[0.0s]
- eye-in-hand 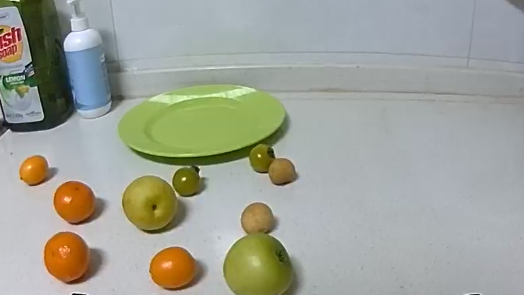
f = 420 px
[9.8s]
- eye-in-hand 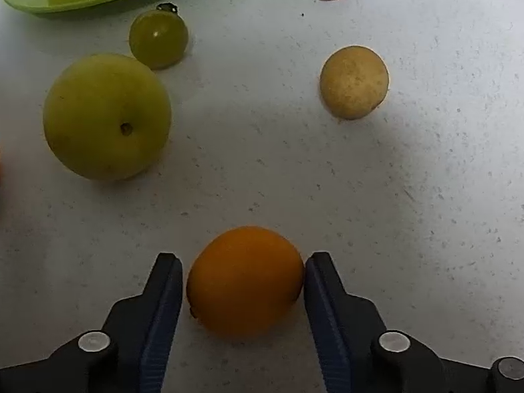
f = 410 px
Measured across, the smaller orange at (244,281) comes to 1.4 inches.
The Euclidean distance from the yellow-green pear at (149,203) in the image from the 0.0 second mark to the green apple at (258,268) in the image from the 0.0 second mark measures 5.1 inches.
